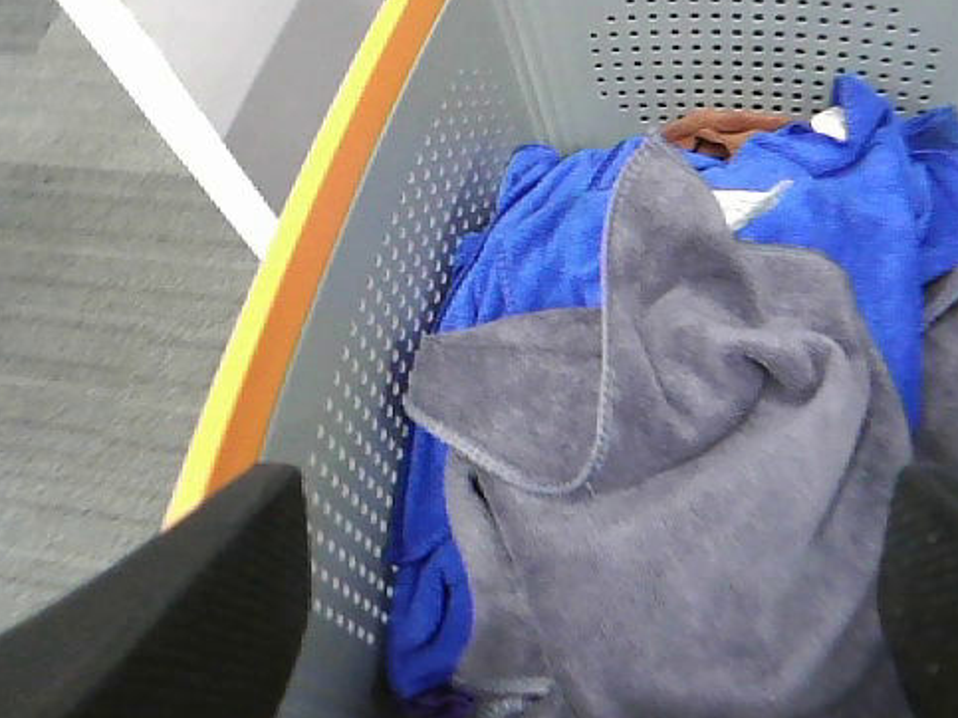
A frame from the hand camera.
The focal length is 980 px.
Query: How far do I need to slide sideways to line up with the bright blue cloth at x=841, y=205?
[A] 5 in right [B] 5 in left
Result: A
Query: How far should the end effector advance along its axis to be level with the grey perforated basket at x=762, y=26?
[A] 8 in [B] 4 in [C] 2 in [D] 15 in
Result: D
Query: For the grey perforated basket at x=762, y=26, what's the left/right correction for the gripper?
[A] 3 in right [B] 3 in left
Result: A
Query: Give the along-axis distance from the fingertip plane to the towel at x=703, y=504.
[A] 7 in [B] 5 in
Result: A
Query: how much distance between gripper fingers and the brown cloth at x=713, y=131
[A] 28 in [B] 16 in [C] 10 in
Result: B
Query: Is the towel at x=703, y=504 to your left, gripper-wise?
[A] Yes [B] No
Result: B
